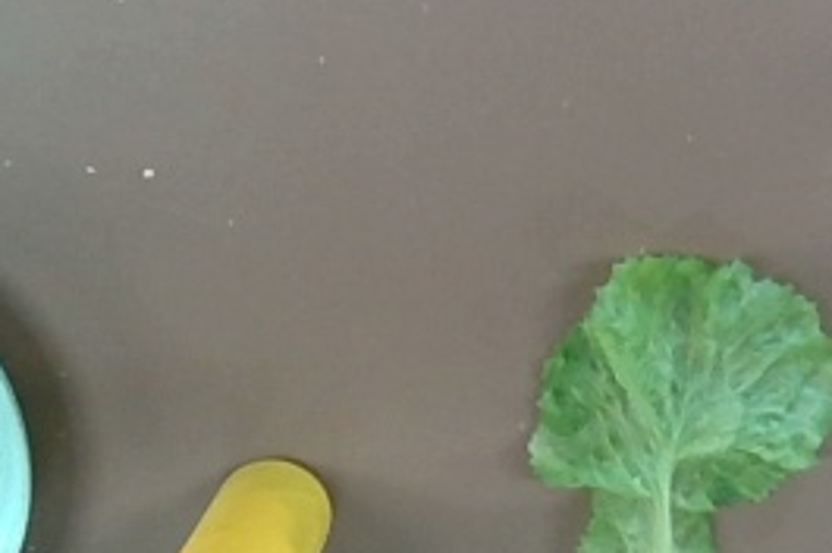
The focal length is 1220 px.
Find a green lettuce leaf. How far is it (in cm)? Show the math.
Position in the image: (695, 391)
Opposite edges: (541, 383), (750, 499)
Size in pixels = √((750 - 541)² + (499 - 383)²) = 239 px
Actual size ≈ 9.5 cm
Depth = focal length × actual size / size in pixels = 1220 × 9.5 / 239 = 48.5 cm
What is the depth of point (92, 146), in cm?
46.6
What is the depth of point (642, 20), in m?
0.450
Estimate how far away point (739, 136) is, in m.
0.459
